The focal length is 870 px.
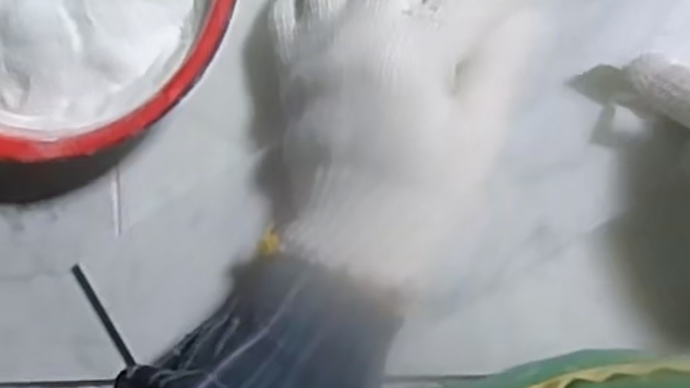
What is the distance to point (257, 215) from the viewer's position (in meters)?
0.390

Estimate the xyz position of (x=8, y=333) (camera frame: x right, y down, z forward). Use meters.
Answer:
(-0.153, 0.063, 0.418)

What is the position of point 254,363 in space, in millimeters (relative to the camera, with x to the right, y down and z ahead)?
(-30, 58, 306)

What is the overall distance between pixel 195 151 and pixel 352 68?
0.106 metres

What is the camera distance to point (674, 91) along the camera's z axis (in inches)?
12.60

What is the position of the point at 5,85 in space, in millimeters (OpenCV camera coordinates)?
(-138, -45, 367)

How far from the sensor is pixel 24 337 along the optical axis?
0.418 m

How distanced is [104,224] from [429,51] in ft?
0.586

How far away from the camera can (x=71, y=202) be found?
41.4cm

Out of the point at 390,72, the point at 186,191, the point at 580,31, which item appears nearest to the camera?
the point at 390,72

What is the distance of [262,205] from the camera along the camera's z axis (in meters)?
0.389

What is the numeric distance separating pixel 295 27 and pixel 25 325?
0.625 ft

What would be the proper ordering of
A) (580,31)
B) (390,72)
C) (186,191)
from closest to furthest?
(390,72) → (580,31) → (186,191)

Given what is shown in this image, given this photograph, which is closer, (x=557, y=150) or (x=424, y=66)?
(x=424, y=66)

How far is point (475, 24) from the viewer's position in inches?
12.69

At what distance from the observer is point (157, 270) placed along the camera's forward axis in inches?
15.58

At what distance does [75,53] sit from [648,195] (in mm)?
241

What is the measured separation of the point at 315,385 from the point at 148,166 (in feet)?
0.466

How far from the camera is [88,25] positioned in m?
0.358

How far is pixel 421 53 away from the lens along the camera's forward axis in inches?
12.40

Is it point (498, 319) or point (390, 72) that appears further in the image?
point (498, 319)

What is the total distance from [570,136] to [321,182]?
4.30 inches

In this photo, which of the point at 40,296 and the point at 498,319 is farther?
the point at 40,296
